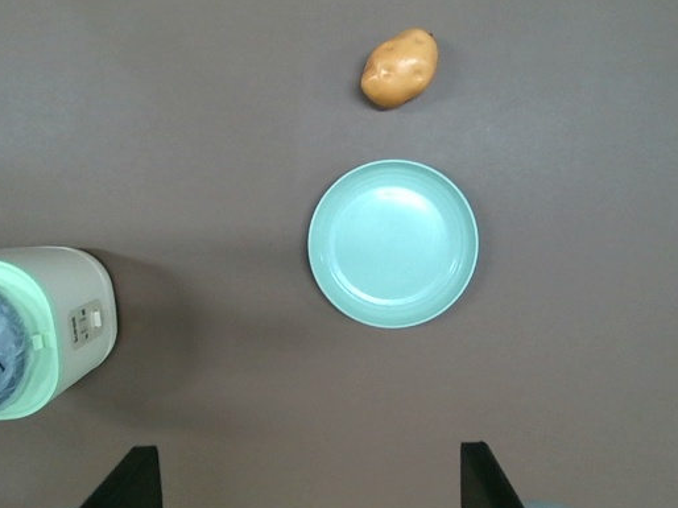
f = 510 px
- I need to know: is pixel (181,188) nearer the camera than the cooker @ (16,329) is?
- no
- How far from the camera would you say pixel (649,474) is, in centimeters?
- Roughly 63.8cm.
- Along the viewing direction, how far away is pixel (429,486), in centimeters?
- Close to 65.5cm.
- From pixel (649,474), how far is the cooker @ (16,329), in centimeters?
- Just about 75.3cm.
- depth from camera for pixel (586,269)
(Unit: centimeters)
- 60.9cm or so.
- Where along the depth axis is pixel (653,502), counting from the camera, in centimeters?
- About 64.2cm.
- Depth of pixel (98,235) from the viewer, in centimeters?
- 63.6cm, roughly.
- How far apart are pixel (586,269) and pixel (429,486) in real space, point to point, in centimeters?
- Best guess: 34.1cm.
